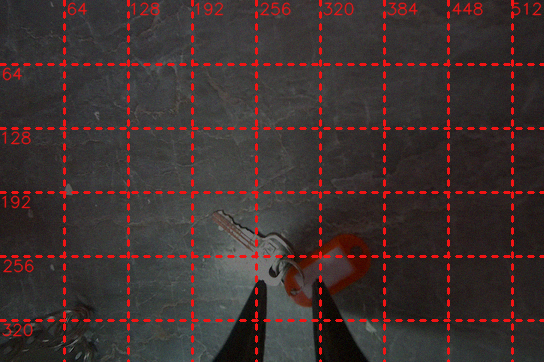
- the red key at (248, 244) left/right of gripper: left
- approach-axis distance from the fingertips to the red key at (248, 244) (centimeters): 2.8
